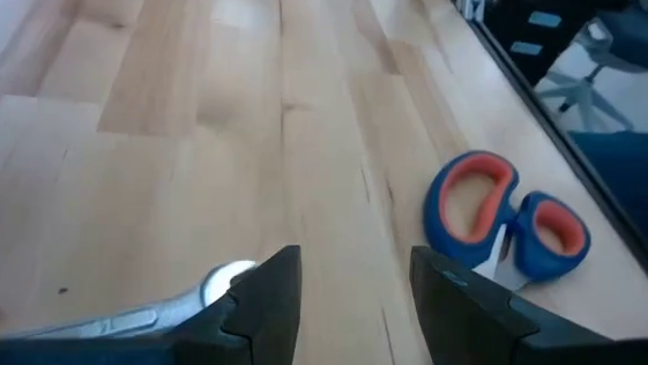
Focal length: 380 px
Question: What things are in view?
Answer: Scissors, a silver metal tool, a wooden table, black gripper fingers, part of an office chair

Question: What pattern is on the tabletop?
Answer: Wood grain in joined strips

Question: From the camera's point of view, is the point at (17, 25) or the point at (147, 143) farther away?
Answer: the point at (17, 25)

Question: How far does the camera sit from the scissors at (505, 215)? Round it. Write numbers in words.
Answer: nineteen centimetres

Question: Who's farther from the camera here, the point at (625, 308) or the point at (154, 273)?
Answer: the point at (625, 308)

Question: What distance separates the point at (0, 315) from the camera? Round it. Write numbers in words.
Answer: twelve centimetres

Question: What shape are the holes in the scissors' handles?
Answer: The holes are rounded ovals.

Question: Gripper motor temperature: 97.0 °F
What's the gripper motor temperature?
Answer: The gripper motor temperature is 97.0 °F.

